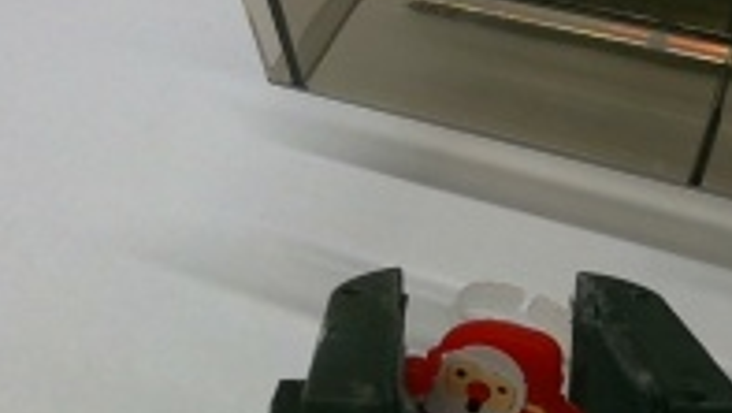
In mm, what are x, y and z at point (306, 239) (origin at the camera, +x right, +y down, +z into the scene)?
(-12, 7, 171)

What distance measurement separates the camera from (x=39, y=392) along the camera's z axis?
0.152m

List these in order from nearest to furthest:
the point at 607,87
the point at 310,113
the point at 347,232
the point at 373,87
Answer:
the point at 607,87 < the point at 373,87 < the point at 347,232 < the point at 310,113

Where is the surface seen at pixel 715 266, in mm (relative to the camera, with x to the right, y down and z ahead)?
(70, 12, 156)

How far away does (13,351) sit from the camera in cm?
15.9

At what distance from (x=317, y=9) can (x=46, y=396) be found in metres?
0.086

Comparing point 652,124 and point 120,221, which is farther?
point 120,221

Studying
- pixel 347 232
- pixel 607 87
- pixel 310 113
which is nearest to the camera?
pixel 607 87

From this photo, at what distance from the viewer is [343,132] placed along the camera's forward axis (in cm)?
19.1

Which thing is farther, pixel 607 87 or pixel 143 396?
pixel 143 396

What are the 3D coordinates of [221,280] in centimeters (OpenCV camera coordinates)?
(-2.9, 1.5, 16.5)

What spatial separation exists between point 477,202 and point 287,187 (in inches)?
1.65

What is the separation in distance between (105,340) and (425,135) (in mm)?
82

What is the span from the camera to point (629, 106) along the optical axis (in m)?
0.121

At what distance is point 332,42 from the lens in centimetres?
13.9

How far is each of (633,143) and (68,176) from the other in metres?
0.126

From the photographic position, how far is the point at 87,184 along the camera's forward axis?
0.188 meters

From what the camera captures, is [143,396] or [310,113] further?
[310,113]

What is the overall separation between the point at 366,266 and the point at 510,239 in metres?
0.030

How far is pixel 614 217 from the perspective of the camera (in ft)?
0.547

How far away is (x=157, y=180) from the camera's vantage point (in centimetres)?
18.7

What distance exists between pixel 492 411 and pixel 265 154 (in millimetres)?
112

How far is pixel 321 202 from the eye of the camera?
0.177 m
